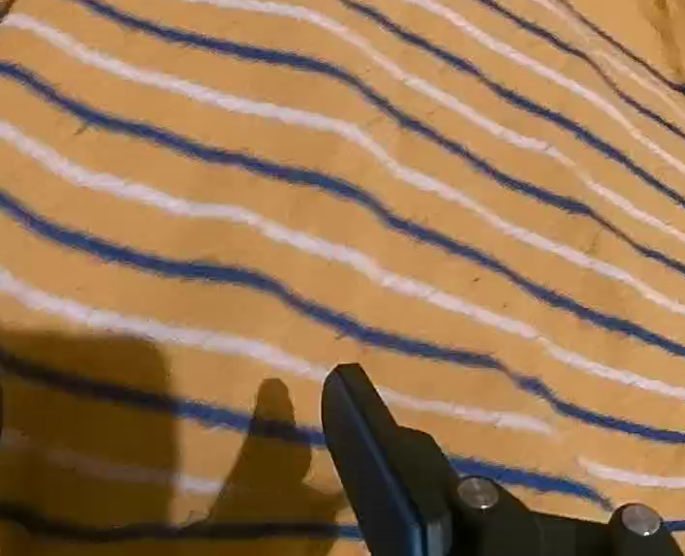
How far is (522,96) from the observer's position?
0.249 metres

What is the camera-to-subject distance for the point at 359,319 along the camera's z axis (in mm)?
184

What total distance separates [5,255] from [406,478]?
0.389 feet

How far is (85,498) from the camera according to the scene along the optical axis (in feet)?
0.460

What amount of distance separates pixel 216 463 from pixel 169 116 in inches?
4.20

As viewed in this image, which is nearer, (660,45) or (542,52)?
(542,52)

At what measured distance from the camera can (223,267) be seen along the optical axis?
16.9cm

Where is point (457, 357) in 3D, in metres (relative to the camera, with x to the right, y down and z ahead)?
(0.040, 0.027, 0.199)

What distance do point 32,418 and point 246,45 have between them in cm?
13.9

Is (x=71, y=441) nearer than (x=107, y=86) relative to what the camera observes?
Yes

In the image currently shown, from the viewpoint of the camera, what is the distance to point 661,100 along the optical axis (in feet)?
0.999

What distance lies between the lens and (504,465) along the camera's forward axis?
0.186 meters

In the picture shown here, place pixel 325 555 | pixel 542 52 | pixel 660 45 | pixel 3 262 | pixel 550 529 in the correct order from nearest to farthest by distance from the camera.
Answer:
1. pixel 550 529
2. pixel 3 262
3. pixel 325 555
4. pixel 542 52
5. pixel 660 45

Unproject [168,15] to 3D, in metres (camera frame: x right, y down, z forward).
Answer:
(-0.057, -0.090, 0.184)

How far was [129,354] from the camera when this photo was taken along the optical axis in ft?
0.506

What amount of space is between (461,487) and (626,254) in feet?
0.682

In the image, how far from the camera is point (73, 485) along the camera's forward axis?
139 millimetres

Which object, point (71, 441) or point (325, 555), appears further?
point (325, 555)

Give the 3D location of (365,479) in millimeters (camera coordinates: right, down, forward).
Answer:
(5, 33, 96)

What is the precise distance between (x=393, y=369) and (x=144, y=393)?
0.252 ft

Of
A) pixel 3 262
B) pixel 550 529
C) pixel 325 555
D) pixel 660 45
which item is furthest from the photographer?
pixel 660 45

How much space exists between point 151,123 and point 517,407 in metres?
0.155

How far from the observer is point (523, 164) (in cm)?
23.9
